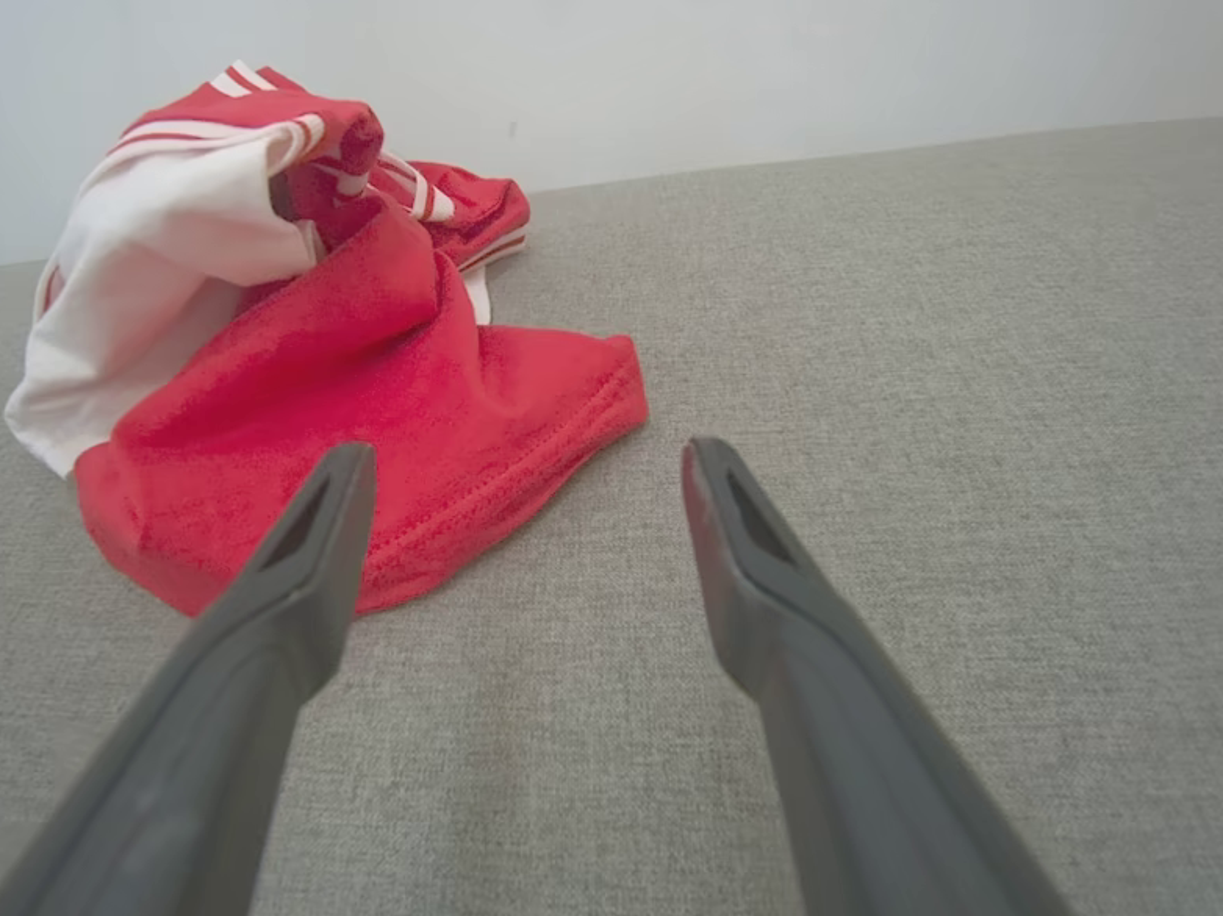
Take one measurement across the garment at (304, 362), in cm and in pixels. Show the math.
Actual span ≈ 14.7 cm
Edge pixels: (131, 129), (458, 568)
Apparent span = sqrt((458 - 131)^2 + (568 - 129)^2) = 547 px
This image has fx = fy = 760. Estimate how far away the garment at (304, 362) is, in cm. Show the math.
Distance from the camera = focal length * actual span / apparent span = 760 * 14.7 / 547 = 20.4 cm
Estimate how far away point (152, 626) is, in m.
0.210
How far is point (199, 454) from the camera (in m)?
0.205
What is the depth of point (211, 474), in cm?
19.8
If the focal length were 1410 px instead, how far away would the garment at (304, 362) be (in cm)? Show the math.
Distance from the camera = focal length * actual span / apparent span = 1410 * 14.7 / 547 = 37.9 cm
